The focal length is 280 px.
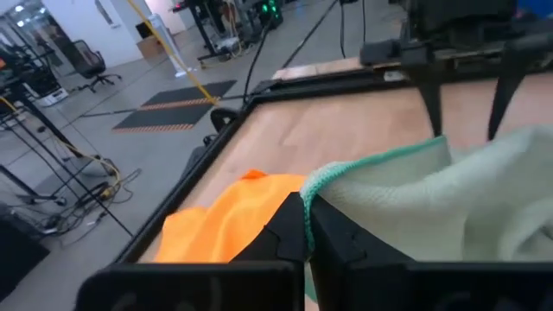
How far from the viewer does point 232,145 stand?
21.52 inches

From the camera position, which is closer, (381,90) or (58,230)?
(381,90)

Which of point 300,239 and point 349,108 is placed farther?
point 349,108

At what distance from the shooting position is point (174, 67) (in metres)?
4.892

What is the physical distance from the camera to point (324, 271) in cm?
7.7

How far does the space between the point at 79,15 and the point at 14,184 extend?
4.041 m

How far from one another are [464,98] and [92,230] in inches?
91.24

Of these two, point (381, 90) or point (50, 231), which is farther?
point (50, 231)

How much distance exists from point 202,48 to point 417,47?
518.1 centimetres

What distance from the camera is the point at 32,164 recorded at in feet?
9.931

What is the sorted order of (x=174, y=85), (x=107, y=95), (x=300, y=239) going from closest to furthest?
1. (x=300, y=239)
2. (x=174, y=85)
3. (x=107, y=95)

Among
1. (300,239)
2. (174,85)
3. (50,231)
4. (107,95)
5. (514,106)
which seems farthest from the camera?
(107,95)

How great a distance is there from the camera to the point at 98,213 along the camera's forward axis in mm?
2112

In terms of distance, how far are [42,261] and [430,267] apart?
254.5 cm

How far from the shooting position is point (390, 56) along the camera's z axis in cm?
26.2

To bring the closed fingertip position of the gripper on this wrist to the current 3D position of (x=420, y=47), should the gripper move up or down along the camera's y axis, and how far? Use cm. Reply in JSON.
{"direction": "up", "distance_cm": 11.7}

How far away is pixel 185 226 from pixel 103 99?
539.9 centimetres

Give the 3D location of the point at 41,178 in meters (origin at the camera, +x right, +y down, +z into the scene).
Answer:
(-2.315, 0.200, 2.702)

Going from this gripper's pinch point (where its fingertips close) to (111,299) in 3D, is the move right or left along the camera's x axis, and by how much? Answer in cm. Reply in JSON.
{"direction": "left", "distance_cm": 3.2}

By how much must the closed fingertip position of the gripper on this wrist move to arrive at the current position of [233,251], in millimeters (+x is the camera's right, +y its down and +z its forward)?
(-61, 87, 207)

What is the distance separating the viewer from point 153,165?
2.427 meters

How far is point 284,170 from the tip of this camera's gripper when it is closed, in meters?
0.325

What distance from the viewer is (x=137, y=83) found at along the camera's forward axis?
4865mm

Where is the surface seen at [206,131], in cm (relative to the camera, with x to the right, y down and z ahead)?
(-67.8, -24.5, 260.9)

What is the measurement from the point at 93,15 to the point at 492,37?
21.352 ft

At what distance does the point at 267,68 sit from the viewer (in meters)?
3.428

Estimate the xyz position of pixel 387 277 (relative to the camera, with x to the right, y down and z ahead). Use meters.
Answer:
(0.016, 0.018, 0.042)
